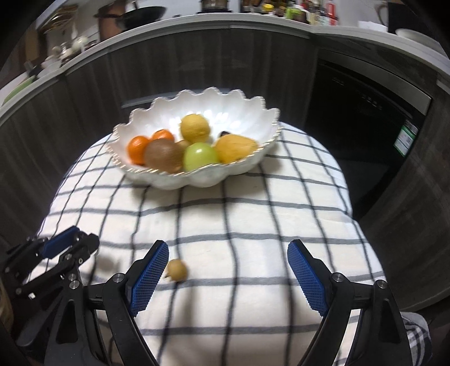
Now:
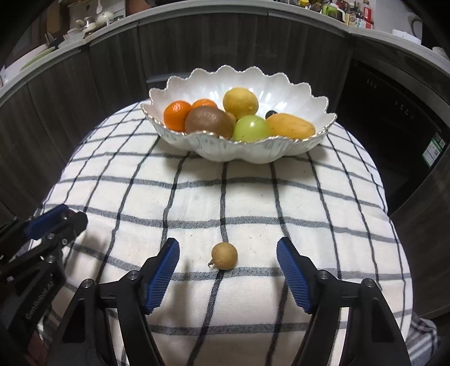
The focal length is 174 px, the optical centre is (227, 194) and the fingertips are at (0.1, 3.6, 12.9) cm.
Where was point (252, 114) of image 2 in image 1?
[205, 138]
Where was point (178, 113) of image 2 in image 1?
[137, 147]
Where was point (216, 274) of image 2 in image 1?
[173, 285]
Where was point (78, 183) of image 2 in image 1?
[64, 216]
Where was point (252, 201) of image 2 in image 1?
[202, 221]
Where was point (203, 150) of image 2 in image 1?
[156, 183]
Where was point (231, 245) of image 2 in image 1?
[182, 261]
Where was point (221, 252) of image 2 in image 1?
[172, 267]
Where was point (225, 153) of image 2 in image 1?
[174, 183]
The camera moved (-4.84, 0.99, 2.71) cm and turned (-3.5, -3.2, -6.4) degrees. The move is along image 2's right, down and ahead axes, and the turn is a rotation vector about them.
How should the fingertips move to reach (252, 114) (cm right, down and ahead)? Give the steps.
Match in image 1: (205, 138)
Lens distortion: too large to triangulate
Depth ≈ 24.9 cm
Right of the camera ≈ 4.0 cm
Down from the camera ≈ -12.5 cm
Offset = (right, down, depth) - fingertips = (4.0, -12.5, 24.9) - (0.1, 3.6, 12.9) = (3.9, -16.1, 12.0) cm
Between the fingers? no
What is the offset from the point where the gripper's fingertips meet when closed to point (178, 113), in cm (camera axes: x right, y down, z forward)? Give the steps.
Match in image 1: (137, 147)
Lens distortion: too large to triangulate
Depth ≈ 20.8 cm
Right of the camera ≈ -6.6 cm
Down from the camera ≈ -10.8 cm
Offset = (right, down, depth) - fingertips = (-6.6, -10.8, 20.8) - (0.1, 3.6, 12.9) = (-6.7, -14.4, 7.9) cm
Between the fingers? no
